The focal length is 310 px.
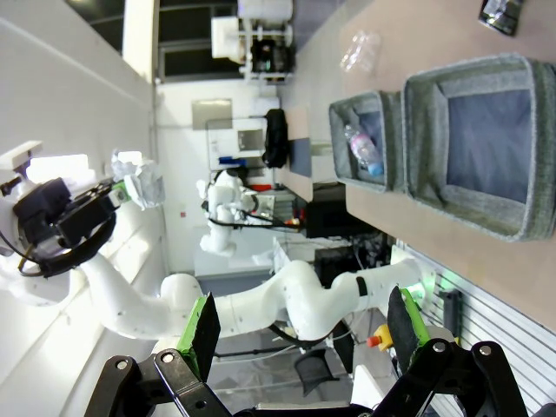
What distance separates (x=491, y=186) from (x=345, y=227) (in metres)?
1.620

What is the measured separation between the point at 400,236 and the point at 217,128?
16.193 feet

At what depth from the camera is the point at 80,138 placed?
96.51 inches

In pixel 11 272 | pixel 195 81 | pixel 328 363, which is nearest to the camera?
pixel 11 272

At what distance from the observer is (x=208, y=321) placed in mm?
131

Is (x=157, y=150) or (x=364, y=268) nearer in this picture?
(x=364, y=268)

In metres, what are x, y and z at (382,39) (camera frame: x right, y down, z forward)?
(0.259, -0.425, 0.664)

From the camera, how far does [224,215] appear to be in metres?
1.621

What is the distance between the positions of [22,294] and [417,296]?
902 mm

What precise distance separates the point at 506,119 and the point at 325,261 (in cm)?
263.6

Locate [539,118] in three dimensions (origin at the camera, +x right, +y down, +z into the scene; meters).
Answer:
(0.277, -0.102, 0.242)

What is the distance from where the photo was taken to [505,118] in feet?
1.175

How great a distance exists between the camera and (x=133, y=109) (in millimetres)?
3897

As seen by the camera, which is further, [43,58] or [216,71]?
[216,71]

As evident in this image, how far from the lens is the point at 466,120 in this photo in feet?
1.457

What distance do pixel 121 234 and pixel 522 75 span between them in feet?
12.108

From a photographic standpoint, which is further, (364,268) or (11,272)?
(364,268)

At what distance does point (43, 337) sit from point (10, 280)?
1.851 m

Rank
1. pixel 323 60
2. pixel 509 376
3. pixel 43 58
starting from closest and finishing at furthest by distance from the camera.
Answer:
pixel 509 376 < pixel 43 58 < pixel 323 60

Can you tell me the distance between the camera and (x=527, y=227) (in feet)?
0.905

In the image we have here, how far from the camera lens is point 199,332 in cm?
11.8

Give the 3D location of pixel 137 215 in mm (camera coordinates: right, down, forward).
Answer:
(-1823, -3, 3974)

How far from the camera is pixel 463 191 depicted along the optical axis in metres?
0.473
